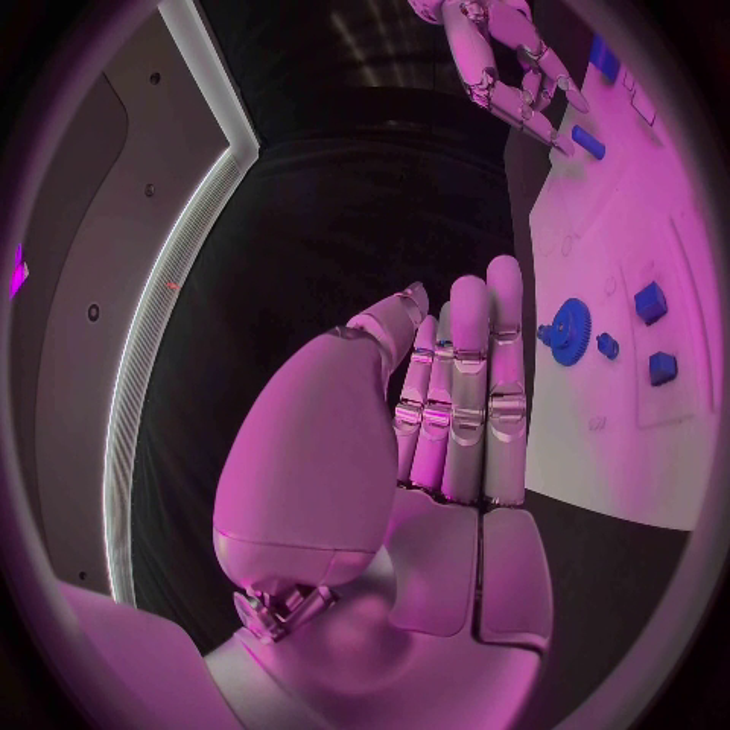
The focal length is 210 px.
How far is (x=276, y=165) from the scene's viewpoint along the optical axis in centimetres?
107.2

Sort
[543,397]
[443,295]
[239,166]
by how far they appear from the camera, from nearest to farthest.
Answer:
1. [543,397]
2. [443,295]
3. [239,166]

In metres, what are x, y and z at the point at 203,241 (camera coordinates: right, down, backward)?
(-1.173, -0.711, -1.098)

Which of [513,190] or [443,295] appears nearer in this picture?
[513,190]

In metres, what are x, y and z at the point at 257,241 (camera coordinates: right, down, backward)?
(-0.583, -0.529, -0.936)

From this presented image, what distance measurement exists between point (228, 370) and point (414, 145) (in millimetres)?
1290

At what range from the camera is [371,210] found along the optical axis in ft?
2.672

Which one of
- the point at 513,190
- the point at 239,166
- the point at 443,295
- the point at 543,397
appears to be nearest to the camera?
the point at 543,397

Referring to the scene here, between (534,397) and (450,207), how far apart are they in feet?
2.603

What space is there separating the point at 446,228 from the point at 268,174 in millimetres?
1196

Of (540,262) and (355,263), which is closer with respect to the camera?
(540,262)

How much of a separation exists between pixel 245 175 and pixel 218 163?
246 millimetres

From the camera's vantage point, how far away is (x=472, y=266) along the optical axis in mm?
691

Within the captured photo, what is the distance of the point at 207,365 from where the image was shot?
83.4 cm

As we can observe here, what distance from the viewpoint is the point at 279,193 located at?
0.983 meters

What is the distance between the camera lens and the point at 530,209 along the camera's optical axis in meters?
0.262

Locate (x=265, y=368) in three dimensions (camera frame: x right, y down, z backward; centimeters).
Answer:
(-41.1, 1.0, -77.5)

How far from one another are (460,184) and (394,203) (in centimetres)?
32.4

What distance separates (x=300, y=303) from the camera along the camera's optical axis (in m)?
0.800

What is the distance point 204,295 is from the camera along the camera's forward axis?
0.945m

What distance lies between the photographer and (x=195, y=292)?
0.973 meters

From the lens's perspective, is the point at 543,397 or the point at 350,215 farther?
the point at 350,215

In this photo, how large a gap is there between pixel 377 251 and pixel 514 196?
0.530 metres
